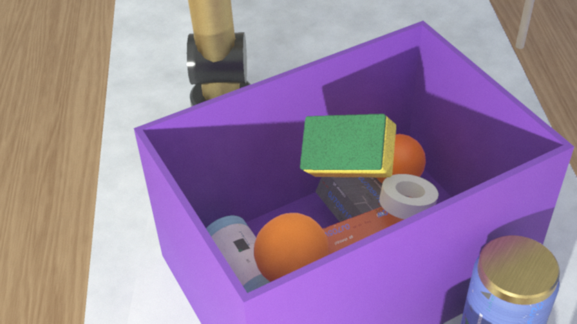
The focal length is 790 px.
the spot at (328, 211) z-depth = 104.8 centimeters.
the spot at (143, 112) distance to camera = 120.3 centimeters.
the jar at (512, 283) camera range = 78.1 centimeters.
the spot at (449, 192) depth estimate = 105.9 centimeters.
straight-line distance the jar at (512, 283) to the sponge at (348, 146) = 21.8 centimeters.
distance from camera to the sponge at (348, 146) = 84.9 centimeters.
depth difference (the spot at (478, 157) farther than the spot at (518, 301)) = 19.0 centimeters.
